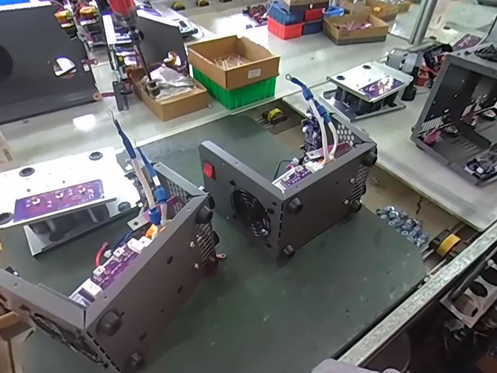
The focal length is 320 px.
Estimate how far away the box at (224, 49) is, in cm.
89.3
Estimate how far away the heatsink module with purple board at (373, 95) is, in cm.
90.8
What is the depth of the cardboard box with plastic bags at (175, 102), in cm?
90.6
